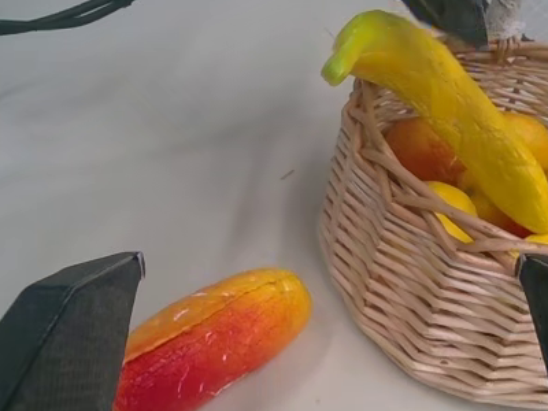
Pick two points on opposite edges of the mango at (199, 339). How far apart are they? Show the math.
Real size: about 4.2 cm
Edges: (175, 303), (229, 383)
Size in pixels = sqrt((229 - 175)^2 + (383 - 303)^2) = 97 px
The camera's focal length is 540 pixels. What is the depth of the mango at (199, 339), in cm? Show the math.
Depth = focal length * real size / size in pixels = 540 * 4.2 / 97 = 23.4 cm
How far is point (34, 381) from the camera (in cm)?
6.1
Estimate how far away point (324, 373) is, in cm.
26.8
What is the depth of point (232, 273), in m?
0.302
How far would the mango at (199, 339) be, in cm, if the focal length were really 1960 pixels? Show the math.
Depth = focal length * real size / size in pixels = 1960 * 4.2 / 97 = 84.9 cm
